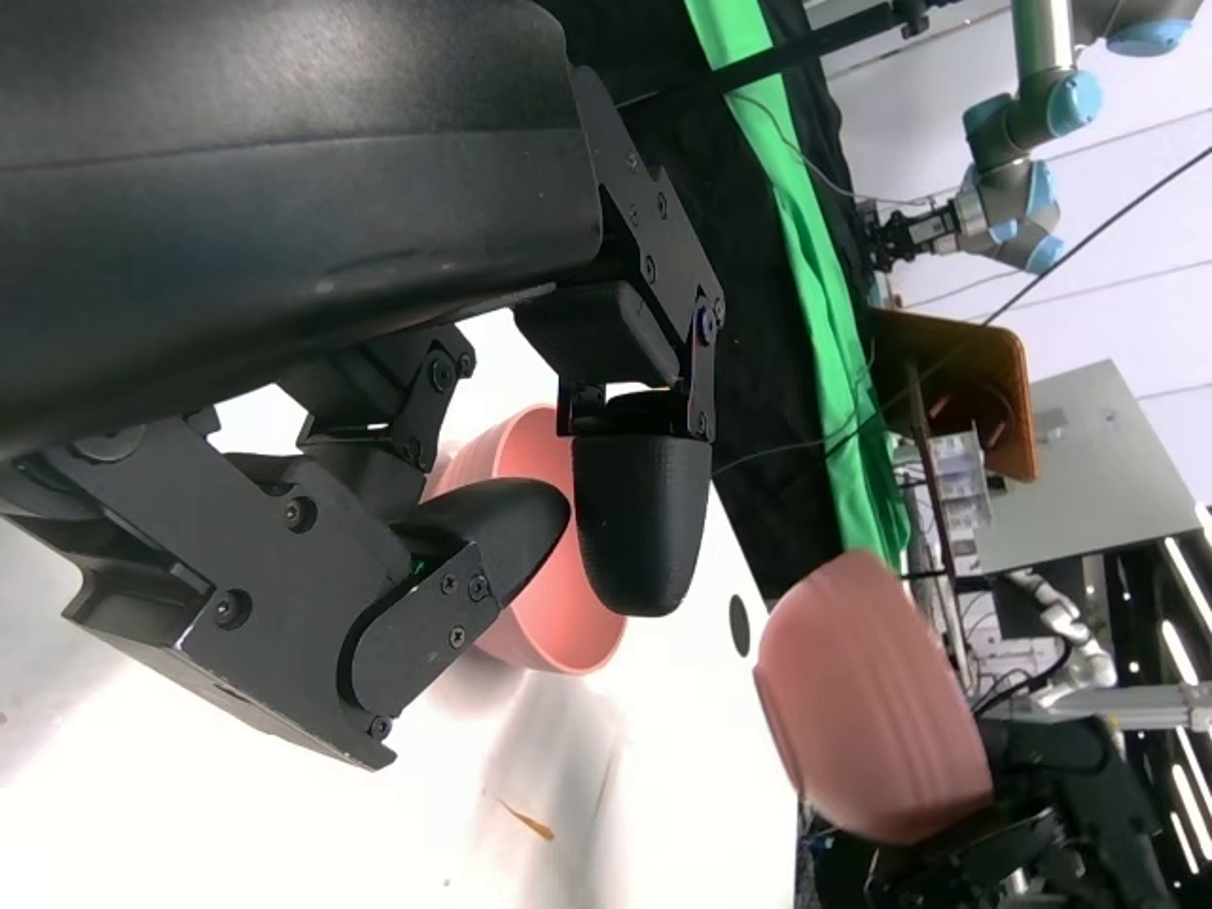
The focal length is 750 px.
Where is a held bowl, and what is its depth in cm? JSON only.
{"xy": [862, 703], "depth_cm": 26.8}
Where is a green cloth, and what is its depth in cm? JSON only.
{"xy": [798, 226], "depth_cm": 98.0}
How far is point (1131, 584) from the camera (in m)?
3.952
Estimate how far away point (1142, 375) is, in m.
2.361
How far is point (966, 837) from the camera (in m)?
0.245
